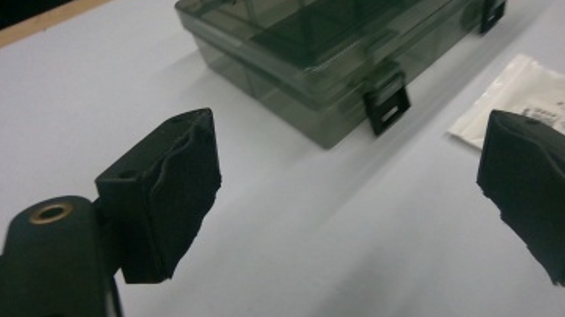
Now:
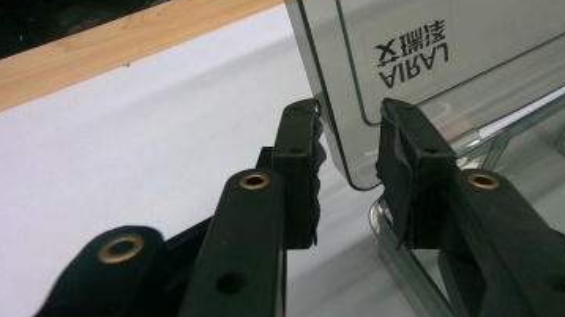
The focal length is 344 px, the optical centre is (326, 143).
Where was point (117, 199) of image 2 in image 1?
[52, 84]
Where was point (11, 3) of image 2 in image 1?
out of view
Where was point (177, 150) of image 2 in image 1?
[88, 58]
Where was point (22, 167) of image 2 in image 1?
out of view
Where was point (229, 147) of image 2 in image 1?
[122, 50]
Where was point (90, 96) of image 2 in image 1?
[19, 49]
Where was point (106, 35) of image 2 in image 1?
[21, 28]
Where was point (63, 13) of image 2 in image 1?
out of view
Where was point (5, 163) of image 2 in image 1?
out of view
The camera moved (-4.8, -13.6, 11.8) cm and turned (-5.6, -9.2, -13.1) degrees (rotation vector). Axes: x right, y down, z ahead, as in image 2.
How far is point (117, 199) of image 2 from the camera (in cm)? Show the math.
Match in image 1: (52, 84)
Lens distortion: small
With the camera's turn undone = (52, 84) rotated by (5.6, 9.2, 13.1) degrees = (148, 6)
Parallax in y = 6 - 199 = -193 px
Pixels from centre = 6 - 143 = -137 px
Depth = (focal length * move down - pixels from centre * move ahead) / parallax = (344 * (-13.6) - (-137) * 11.8) / (-193) = (-4678.4 - (-1616.6)) / (-193) = -3061.8 / (-193) = 15.9 cm
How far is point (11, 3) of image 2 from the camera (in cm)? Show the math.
Match in image 1: out of view, so can't triangulate
Estimated depth: about 120.4 cm
